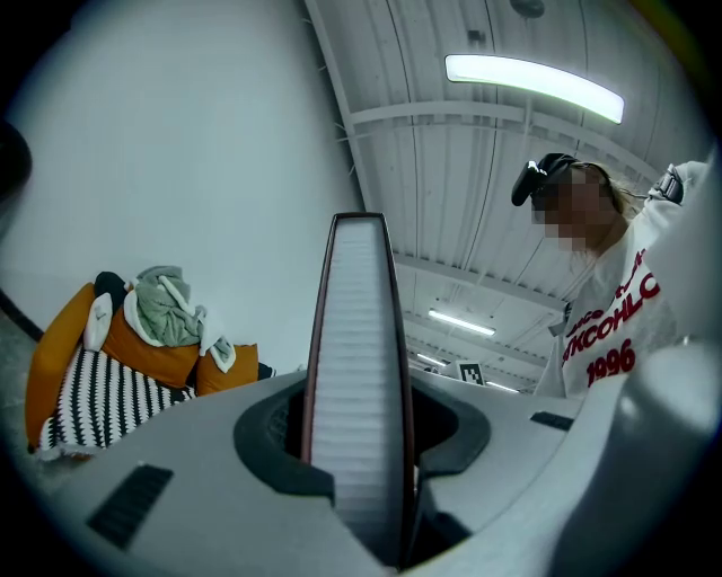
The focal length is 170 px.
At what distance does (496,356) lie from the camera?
11.577 ft

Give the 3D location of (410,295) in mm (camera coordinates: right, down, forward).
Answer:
(1076, 200, 3536)

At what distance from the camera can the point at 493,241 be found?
66.33 inches

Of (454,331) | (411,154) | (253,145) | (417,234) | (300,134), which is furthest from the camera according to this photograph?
(454,331)

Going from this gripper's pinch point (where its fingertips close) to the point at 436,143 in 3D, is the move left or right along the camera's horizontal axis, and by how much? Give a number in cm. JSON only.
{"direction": "right", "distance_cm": 71.5}

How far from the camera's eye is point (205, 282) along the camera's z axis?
88.9cm

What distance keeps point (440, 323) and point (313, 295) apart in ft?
10.595

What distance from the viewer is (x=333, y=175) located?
1.588 m

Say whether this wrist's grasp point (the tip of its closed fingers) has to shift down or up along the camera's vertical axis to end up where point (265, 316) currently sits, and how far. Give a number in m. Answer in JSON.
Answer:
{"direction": "down", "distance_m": 0.211}

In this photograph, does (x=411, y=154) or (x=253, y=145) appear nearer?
(x=253, y=145)

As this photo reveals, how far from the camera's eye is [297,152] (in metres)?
1.156

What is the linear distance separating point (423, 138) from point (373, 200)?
0.914m

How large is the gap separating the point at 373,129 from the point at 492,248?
1909 millimetres

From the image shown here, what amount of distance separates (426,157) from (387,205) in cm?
80.9

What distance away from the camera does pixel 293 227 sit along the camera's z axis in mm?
1399

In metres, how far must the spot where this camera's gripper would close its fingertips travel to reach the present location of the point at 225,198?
1.296

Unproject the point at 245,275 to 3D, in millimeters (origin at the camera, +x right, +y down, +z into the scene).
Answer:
(-851, -81, 1139)

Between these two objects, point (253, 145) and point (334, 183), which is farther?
point (334, 183)

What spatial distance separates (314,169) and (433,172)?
119.5 cm

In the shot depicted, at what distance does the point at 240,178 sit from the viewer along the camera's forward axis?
887 mm

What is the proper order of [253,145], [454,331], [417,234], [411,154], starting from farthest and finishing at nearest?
[454,331] → [417,234] → [411,154] → [253,145]

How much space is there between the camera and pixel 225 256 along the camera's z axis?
0.967 meters

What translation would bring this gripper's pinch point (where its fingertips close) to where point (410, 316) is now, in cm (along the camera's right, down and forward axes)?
(126.2, 69.3, 403.5)

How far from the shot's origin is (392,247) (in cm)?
268.2

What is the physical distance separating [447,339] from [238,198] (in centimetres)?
499.2

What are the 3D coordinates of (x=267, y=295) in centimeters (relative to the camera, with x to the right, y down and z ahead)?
(-78.2, 8.1, 136.1)
